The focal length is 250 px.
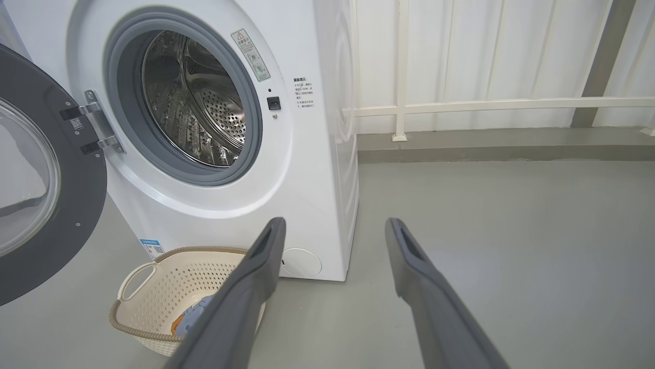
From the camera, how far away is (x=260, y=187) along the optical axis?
53.3 centimetres

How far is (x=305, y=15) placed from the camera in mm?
348

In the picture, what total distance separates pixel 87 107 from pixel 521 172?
53.11 inches

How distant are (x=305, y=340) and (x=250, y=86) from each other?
50.6cm

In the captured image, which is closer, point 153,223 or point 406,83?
point 153,223

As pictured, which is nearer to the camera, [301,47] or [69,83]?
[301,47]

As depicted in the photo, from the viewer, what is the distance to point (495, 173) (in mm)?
997

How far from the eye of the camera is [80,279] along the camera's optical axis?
30.19 inches

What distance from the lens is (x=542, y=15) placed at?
91.8cm

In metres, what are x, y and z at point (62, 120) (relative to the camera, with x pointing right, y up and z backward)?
(-0.494, 0.117, -0.449)

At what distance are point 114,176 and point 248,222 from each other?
1.100ft

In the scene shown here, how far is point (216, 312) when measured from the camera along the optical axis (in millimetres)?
60

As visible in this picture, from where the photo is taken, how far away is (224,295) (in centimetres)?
6.5

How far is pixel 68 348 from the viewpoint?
22.12 inches

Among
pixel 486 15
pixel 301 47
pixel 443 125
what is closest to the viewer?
pixel 301 47

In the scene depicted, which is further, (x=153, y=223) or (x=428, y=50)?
(x=428, y=50)

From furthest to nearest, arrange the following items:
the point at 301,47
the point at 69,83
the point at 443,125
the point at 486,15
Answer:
the point at 443,125 > the point at 486,15 > the point at 69,83 > the point at 301,47

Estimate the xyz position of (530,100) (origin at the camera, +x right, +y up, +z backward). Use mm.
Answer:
(869, 353, -1046)

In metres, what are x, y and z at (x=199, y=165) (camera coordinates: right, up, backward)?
(-0.305, 0.042, -0.603)

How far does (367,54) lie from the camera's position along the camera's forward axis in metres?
1.105

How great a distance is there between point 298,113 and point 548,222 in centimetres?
80.4

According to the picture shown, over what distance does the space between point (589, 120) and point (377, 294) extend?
1.311m

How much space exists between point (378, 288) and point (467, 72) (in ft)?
3.257
